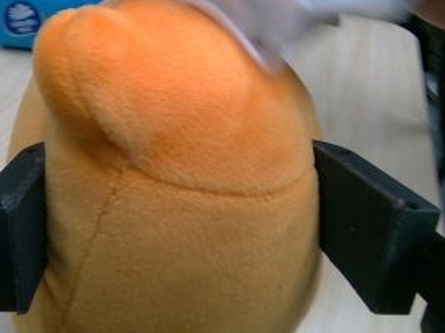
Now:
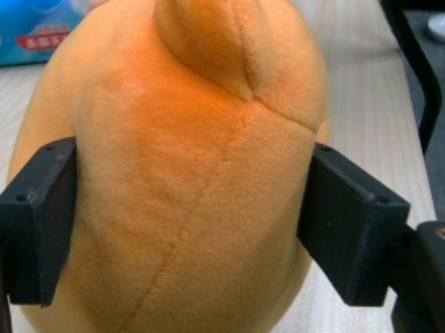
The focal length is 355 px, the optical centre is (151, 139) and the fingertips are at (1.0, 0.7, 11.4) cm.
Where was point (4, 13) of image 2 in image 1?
[55, 0]
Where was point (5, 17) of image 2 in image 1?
[55, 4]
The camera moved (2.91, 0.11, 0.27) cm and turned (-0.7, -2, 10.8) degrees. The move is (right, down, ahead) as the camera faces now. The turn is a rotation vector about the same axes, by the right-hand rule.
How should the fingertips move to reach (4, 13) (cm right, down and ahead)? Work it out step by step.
Same point in image 1: (55, 0)
Lens distortion: small
Without the rotation = (55, 0) rotated by (0.7, 2, -10.8) degrees = (43, 16)
Parallax in x = 43 - 4 = 39 px
Pixels from centre = 43 - 151 = -108 px
Depth = (focal length × move right - pixels from centre × move ahead) / parallax = (355 × 2.91 - (-108) × 0.27) / 39 = (1033.05 - (-29.16)) / 39 = 1062.21 / 39 = 27.2 cm
Right of the camera = (x - centre x) × depth / focal length = (4 - 151) × 27.2 / 355 = -11.3 cm
Down from the camera = (y - centre y) × depth / focal length = (13 - 139) × 27.2 / 355 = -9.7 cm
From the fingertips = (right, down, depth) - fingertips = (-11.3, -9.7, 27.2) - (1.0, 0.7, 11.4) = (-12.3, -10.4, 15.8) cm
Is that point where the fingertips would close? no
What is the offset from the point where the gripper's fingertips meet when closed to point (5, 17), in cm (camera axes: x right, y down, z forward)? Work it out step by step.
Same point in image 1: (55, 4)
Lens distortion: small
Without the rotation = (55, 4) rotated by (0.7, 2, -10.8) degrees = (44, 20)
Parallax in x = 44 - 5 = 39 px
Pixels from centre = 44 - 151 = -107 px
Depth = (focal length × move right - pixels from centre × move ahead) / parallax = (355 × 2.91 - (-107) × 0.27) / 39 = (1033.05 - (-28.89)) / 39 = 1061.94 / 39 = 27.2 cm
Right of the camera = (x - centre x) × depth / focal length = (5 - 151) × 27.2 / 355 = -11.2 cm
Down from the camera = (y - centre y) × depth / focal length = (17 - 139) × 27.2 / 355 = -9.3 cm
From the fingertips = (right, down, depth) - fingertips = (-11.2, -9.3, 27.2) - (1.0, 0.7, 11.4) = (-12.2, -10.0, 15.8) cm
Is that point where the fingertips would close? no
